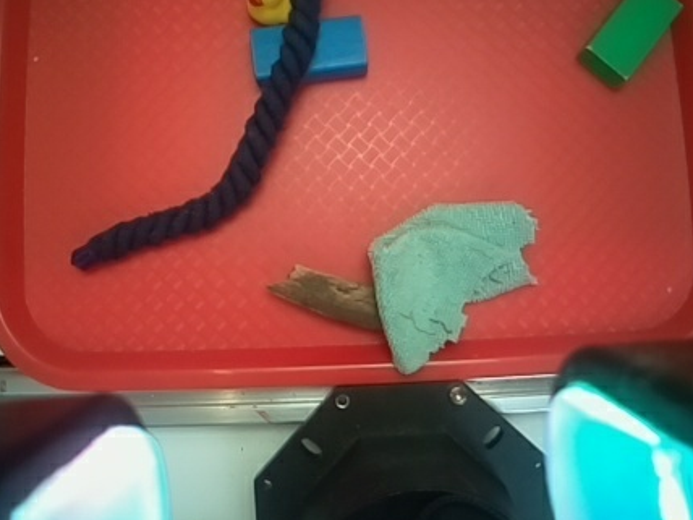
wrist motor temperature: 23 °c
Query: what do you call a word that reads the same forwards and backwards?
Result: it's called a palindrome.
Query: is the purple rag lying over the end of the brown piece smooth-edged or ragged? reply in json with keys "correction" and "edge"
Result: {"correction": "the rag is teal, not purple", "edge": "ragged"}
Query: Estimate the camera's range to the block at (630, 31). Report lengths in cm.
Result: 28.6
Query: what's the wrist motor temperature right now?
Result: 23 °c
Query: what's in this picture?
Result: a red tray seen from above, holding a dark rope, a ragged teal cloth, a piece of wood, a blue block, a green block and part of a yellow toy.
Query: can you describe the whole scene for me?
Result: a few objects are spread out on a textured red tray, including a dark twisted rope lying across a blue block and a torn teal cloth covering one end of a piece of wood. a green block sits near the upper right, and a bit of a yellow toy shows at the top. black gripper parts and a strip of metal are visible along the bottom.
